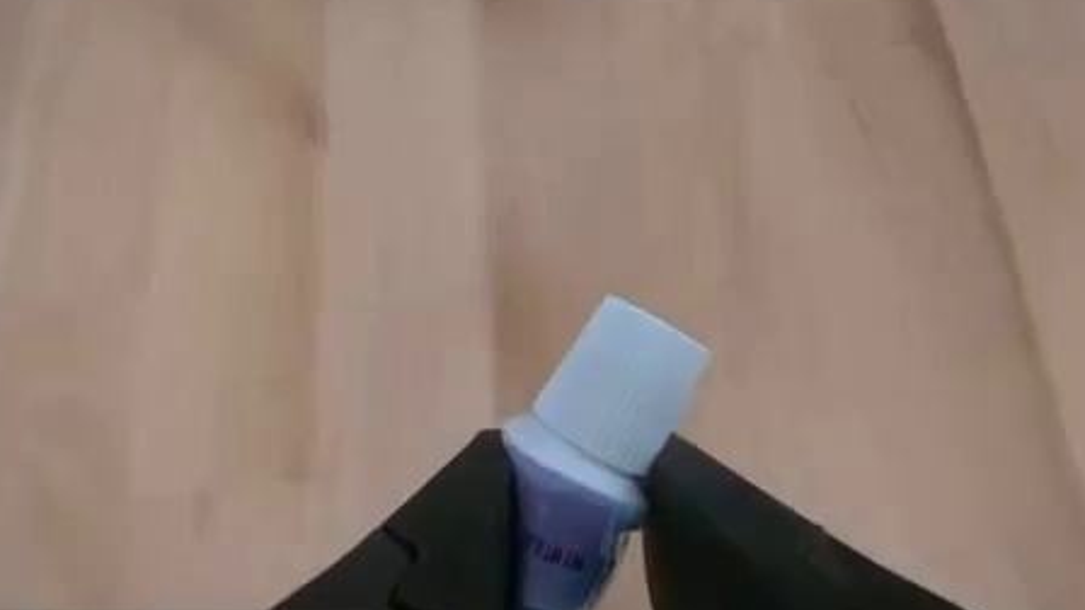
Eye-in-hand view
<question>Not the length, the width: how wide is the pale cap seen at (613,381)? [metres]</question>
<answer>0.016 m or so.</answer>
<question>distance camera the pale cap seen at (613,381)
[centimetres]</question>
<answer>9.6 cm, roughly.</answer>
